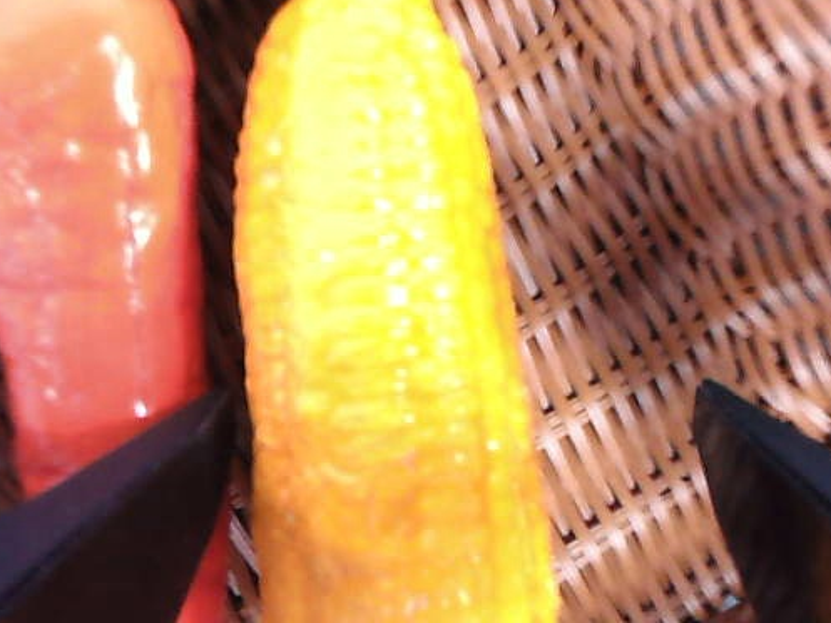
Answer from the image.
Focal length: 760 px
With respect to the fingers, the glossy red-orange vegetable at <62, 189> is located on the left.
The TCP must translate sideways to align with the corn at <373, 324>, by 1.5 cm left.
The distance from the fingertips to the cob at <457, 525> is 2.0 cm.
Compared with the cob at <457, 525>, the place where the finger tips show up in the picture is higher.
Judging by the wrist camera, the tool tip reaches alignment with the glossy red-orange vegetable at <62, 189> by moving up.
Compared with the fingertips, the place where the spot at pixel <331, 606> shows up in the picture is lower.
